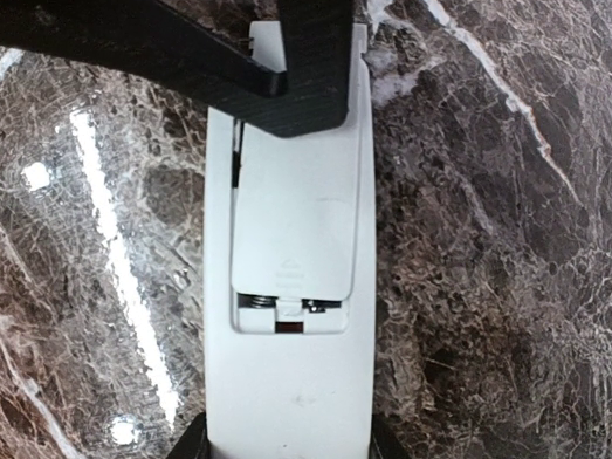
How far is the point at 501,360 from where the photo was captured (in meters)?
0.102

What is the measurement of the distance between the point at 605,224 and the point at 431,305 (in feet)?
0.228

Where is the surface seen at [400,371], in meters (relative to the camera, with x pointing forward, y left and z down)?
(0.100, -0.025, 0.037)

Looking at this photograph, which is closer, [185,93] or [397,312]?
[185,93]

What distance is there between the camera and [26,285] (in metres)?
0.095

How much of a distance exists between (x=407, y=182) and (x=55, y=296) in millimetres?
101

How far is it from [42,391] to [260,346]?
72mm

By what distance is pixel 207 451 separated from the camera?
3.03 inches

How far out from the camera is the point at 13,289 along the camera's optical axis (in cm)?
9.4

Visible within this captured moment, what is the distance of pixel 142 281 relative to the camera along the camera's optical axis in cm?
9.7

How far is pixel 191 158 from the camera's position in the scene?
0.330ft

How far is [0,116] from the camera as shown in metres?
0.098

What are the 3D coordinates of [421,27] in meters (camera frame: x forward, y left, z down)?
(0.108, -0.036, -0.061)

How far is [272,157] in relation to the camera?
0.264 ft

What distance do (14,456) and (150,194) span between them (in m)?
0.097

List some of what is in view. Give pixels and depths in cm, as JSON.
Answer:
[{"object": "battery cover", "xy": [290, 241], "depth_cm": 7.9}, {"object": "remote control", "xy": [289, 405], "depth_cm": 7.7}, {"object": "small coil spring", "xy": [259, 300], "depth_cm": 8.0}]

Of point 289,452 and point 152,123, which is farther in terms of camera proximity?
point 152,123
